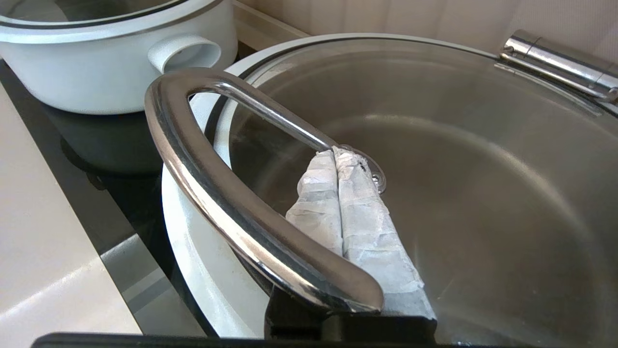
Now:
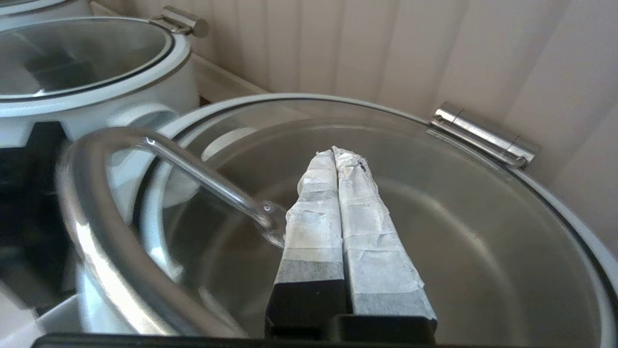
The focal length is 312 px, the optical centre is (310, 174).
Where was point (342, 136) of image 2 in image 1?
[401, 64]
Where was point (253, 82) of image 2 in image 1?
[292, 25]
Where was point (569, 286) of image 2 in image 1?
out of view
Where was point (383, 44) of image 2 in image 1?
out of view
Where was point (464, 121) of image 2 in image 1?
[541, 51]
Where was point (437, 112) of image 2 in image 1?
[508, 43]
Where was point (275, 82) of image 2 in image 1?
[316, 24]
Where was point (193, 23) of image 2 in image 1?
out of view
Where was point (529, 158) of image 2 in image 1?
out of view
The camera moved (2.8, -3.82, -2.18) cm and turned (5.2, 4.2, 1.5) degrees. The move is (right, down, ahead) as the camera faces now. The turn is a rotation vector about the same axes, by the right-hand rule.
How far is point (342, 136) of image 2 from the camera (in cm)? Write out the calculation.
In image 1: (401, 64)
Lens distortion: small
With the camera's turn undone = (401, 64) rotated by (-5.2, -4.2, -1.5) degrees = (372, 95)
Shift in y = 95 - 136 = -41 px
Pixels from centre = 95 - 174 = -79 px
Depth = (focal length * move down - pixels from centre * move ahead) / shift = (312 * (-3.82) - (-79) * (-2.18)) / (-41) = (-1191.84 - 172.22) / (-41) = -1364.06 / (-41) = 33.3 cm
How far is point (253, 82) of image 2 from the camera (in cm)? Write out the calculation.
In image 1: (292, 25)
Lens distortion: small
With the camera's turn undone = (292, 25) rotated by (-5.2, -4.2, -1.5) degrees = (267, 58)
Shift in y = 58 - 82 = -24 px
Pixels from centre = 58 - 174 = -116 px
Depth = (focal length * move down - pixels from centre * move ahead) / shift = (312 * (-3.82) - (-116) * (-2.18)) / (-24) = (-1191.84 - 252.88) / (-24) = -1444.72 / (-24) = 60.2 cm
